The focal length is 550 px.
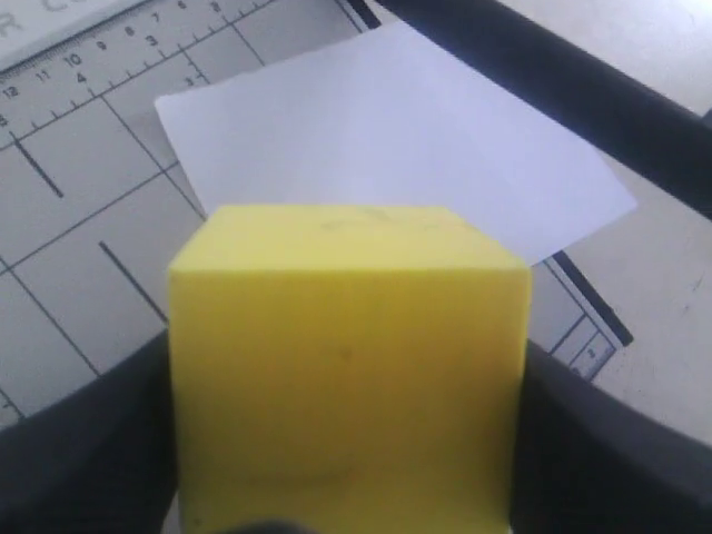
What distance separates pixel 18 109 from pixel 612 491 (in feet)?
0.57

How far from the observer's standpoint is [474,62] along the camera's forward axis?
17.8cm

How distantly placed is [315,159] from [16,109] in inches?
3.51

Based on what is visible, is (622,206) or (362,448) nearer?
(362,448)

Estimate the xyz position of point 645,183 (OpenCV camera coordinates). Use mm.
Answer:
(144, -29, 272)

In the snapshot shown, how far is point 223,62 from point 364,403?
5.15 inches

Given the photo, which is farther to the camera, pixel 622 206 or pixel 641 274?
pixel 641 274

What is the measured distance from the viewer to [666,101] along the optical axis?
145 millimetres

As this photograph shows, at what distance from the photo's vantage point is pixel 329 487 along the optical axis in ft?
0.34

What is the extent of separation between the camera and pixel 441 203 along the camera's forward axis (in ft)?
0.65

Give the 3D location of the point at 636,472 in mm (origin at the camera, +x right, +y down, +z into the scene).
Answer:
(36, 29, 70)

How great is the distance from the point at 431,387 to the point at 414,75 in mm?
140

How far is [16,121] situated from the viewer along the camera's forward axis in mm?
159

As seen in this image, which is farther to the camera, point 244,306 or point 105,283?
point 105,283

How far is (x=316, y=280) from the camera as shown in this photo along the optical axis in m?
0.09

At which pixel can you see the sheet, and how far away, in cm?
(399, 145), 19.9 cm

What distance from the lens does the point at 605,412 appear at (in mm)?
81

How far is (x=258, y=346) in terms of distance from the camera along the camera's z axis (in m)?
0.10
